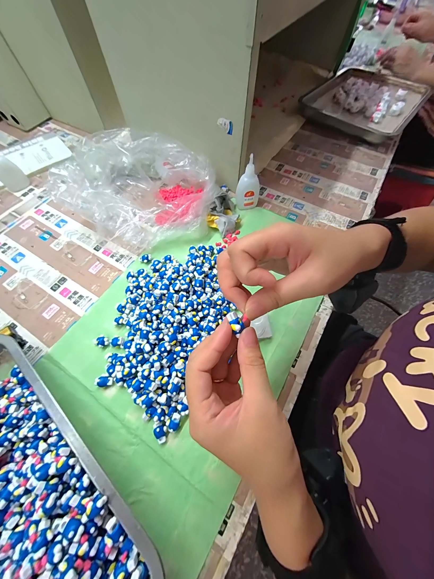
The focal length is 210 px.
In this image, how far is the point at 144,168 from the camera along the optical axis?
0.442 m

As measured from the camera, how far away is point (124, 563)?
0.182m

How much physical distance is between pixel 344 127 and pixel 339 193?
0.631ft

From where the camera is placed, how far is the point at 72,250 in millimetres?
381

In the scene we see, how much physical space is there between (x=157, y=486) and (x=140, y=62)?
0.623m

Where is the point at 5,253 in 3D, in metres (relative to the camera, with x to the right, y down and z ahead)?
(-0.384, -0.065, 0.378)

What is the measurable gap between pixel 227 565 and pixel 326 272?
0.976 feet

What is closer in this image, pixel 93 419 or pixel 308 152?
pixel 93 419

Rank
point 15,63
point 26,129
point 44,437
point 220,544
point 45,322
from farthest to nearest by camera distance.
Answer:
point 26,129
point 15,63
point 45,322
point 44,437
point 220,544

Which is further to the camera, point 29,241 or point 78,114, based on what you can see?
point 78,114

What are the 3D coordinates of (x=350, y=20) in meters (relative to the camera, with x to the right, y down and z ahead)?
(0.311, -0.626, 0.485)

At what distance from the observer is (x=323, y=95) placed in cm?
56.5

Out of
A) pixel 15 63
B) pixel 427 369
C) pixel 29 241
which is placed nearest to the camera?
pixel 427 369

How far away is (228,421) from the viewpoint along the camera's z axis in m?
0.143

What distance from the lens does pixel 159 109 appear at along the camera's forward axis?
0.415 metres

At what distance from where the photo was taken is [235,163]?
40.9 centimetres

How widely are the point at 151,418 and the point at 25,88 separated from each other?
2.651 feet

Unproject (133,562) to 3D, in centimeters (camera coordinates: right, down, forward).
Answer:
(-7.3, 23.9, 18.2)

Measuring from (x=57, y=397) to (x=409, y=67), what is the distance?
1026mm

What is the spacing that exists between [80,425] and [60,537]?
0.309 feet

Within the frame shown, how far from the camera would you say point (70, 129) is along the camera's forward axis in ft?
1.889

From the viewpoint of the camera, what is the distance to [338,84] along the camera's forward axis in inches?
22.09
